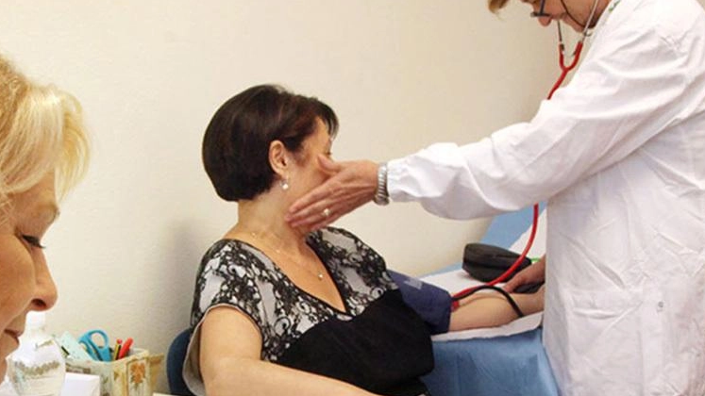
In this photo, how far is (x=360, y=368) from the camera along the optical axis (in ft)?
5.60

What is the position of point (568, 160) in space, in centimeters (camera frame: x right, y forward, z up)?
(43, 174, 7)

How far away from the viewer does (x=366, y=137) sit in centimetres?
260

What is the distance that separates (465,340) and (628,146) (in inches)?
23.5

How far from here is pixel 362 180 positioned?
1831 mm

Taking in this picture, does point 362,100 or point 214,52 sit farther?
point 362,100

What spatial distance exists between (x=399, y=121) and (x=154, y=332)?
1299mm

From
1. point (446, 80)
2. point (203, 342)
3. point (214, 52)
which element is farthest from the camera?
point (446, 80)

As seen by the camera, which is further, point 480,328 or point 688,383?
point 480,328

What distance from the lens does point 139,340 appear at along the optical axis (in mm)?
1728

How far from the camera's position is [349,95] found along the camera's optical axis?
252 cm

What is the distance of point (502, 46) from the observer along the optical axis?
3.62 metres

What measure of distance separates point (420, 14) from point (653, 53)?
1315 mm

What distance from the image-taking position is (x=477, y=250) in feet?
8.87

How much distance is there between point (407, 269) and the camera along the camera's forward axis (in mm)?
2869

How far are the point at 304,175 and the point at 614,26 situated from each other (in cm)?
71

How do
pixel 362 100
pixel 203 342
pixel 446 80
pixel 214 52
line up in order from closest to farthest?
pixel 203 342 < pixel 214 52 < pixel 362 100 < pixel 446 80

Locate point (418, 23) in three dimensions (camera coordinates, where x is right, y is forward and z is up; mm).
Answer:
(223, 2936, 596)

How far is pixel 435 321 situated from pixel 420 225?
906mm

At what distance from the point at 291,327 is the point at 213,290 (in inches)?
6.8

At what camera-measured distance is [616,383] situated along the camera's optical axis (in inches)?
68.1

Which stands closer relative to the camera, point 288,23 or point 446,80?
point 288,23

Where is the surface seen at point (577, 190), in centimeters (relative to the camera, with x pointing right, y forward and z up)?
(47, 182, 1)
